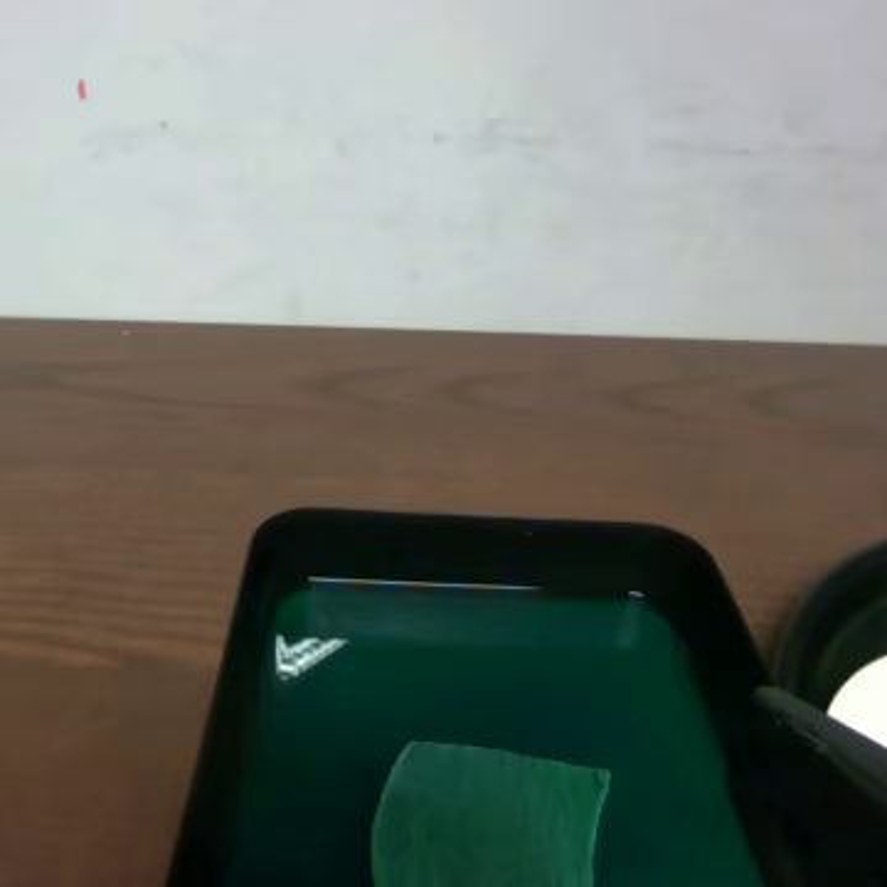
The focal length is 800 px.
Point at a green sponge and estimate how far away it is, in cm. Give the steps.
Position in the image: (489, 814)
Edges: (378, 814), (599, 814)
Size in pixels = 599 − 378 = 221 px
Actual size ≈ 6.6 cm
Depth = focal length × actual size / size in pixels = 800 × 6.6 / 221 = 23.9 cm
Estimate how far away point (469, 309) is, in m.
0.593
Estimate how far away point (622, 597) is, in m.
0.345
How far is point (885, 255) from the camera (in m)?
0.567
